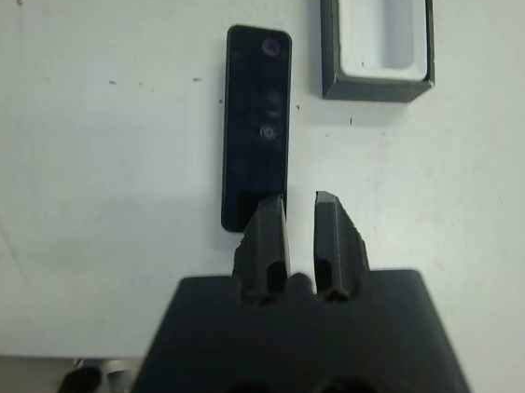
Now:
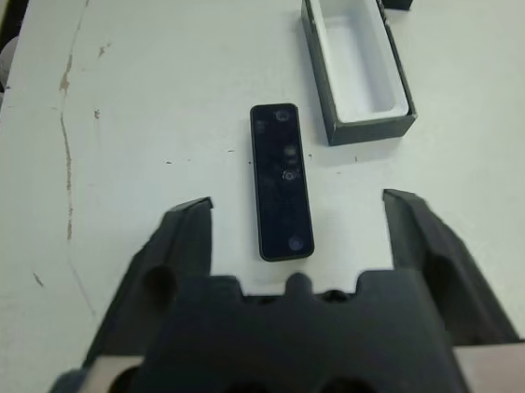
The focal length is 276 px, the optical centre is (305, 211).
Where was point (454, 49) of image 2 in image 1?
[491, 4]
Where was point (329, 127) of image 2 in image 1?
[328, 76]
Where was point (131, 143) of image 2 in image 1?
[63, 48]
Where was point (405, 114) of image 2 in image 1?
[421, 78]
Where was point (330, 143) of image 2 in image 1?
[324, 96]
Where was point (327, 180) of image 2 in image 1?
[313, 142]
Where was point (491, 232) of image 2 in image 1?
[473, 229]
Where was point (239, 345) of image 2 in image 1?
on the gripper
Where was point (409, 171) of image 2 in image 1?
[407, 148]
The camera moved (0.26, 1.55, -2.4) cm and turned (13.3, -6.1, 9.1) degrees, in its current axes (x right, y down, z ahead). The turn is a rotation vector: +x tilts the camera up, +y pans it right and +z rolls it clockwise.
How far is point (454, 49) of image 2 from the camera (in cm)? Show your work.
Same point in image 1: (491, 4)
Lens distortion: too large to triangulate
Estimated depth ≈ 19.9 cm
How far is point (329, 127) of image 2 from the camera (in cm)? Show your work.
Same point in image 1: (328, 76)
Lens distortion: small
Corrected for the turn = (328, 76) rotated by (-13.3, 6.1, -9.1) degrees = (339, 143)
Disparity in y = 143 − 127 = 16 px
Pixels from centre = 143 − 211 = -68 px
Depth = (focal length × move down − pixels from centre × move ahead) / disparity = (276 × 1.55 − (-68) × (-2.4)) / 16 = (427.8 − 163.2) / 16 = 264.6 / 16 = 16.5 cm
